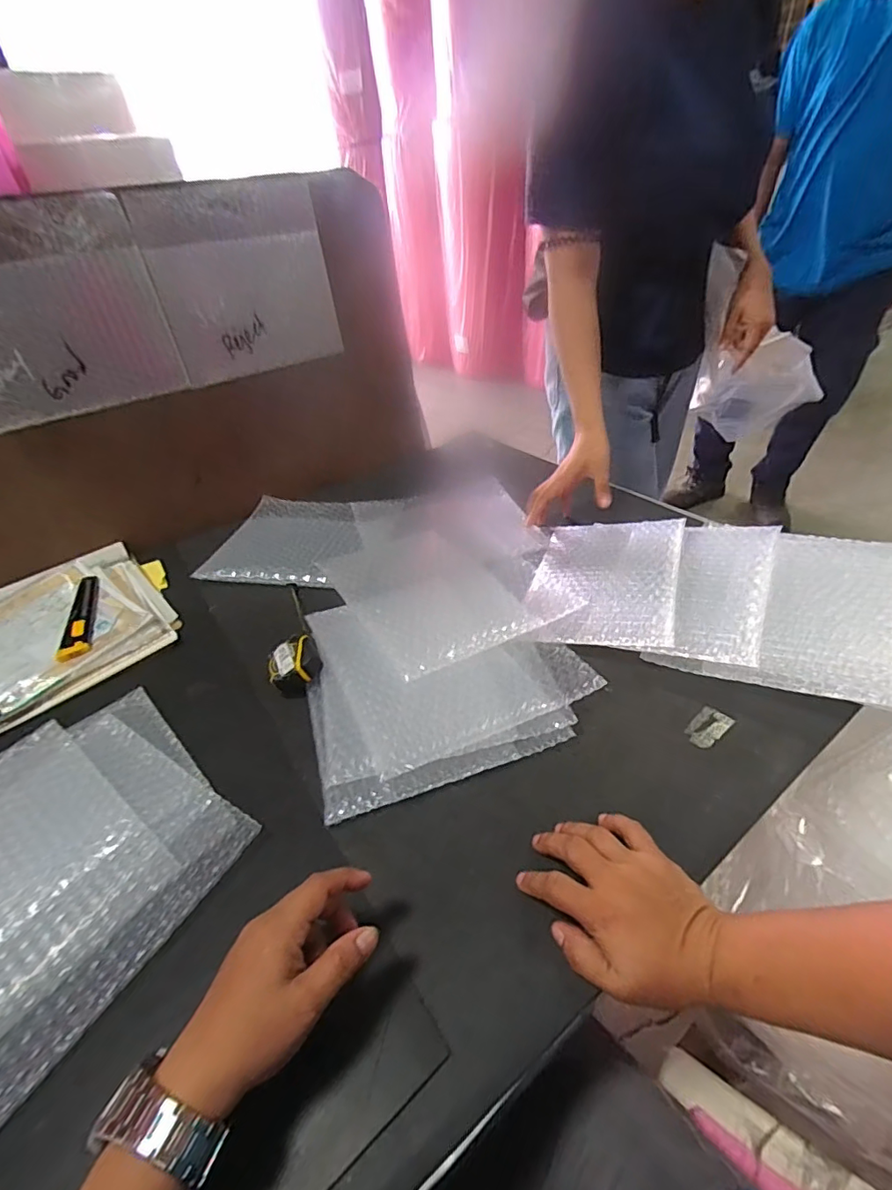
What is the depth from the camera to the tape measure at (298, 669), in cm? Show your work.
Edge pixels: (294, 636), (294, 697)
True size across the view ≈ 6.8 cm
Size in pixels = 697 - 636 = 61 px
Focal length ≈ 520 px
Distance from the camera = focal length × true size / size in pixels = 520 × 6.8 / 61 = 58.0 cm
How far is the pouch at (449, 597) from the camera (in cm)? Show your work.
Edge pixels: (328, 566), (543, 623)
True size across the view ≈ 27.8 cm
Size in pixels = √((543 - 328)² + (623 - 566)²) = 222 px
Distance from the camera = focal length × true size / size in pixels = 520 × 27.8 / 222 = 65.1 cm
